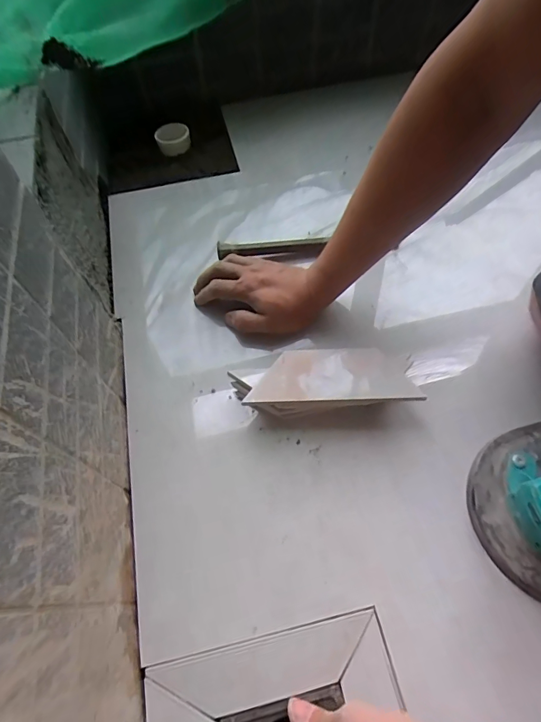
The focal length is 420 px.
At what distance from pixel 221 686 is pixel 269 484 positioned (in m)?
0.168

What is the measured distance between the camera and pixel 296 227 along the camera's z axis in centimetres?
105.0

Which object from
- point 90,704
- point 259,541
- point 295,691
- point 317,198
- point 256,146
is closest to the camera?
point 90,704

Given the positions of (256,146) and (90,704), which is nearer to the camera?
(90,704)

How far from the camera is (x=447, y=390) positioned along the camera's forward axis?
0.467 meters

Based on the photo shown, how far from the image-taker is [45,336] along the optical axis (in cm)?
30.9

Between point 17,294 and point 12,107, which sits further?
point 12,107

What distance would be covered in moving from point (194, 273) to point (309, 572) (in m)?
0.711

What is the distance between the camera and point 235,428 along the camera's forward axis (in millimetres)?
446

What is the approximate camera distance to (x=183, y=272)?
36.09 inches

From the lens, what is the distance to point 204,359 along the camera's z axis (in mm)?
1086

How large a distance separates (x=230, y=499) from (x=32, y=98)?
17.55 inches

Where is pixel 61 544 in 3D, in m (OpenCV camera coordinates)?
(-0.134, 0.118, 0.268)

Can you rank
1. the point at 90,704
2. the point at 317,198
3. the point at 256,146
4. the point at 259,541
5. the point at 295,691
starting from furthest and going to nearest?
the point at 317,198 > the point at 256,146 > the point at 259,541 > the point at 295,691 > the point at 90,704

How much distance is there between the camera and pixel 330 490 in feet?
1.376

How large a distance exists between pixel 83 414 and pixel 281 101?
63.4 cm

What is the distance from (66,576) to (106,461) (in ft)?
0.409

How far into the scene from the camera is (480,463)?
0.407m

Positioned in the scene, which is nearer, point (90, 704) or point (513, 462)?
point (90, 704)

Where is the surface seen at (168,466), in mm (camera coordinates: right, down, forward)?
(-104, 108, 425)

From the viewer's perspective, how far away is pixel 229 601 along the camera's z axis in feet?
1.223

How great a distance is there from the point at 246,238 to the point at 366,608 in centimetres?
83.1

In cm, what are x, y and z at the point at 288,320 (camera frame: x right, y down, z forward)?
(2.1, -4.7, 48.2)
